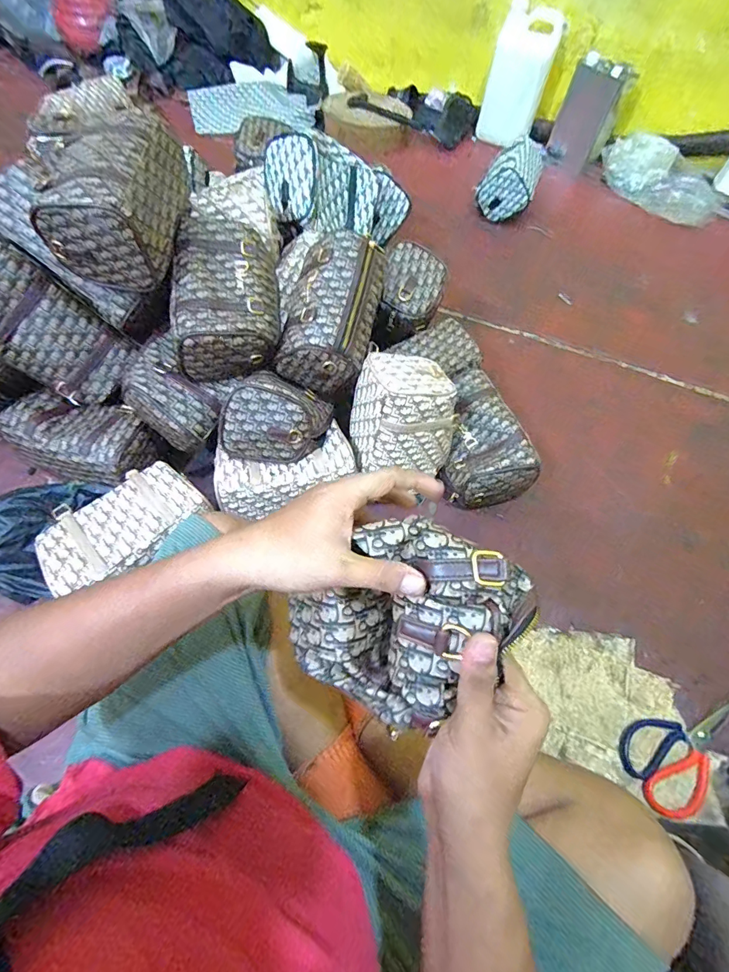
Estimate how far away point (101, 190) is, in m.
0.527
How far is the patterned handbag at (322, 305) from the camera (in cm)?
69.6
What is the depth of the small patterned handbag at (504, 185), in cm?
125.4
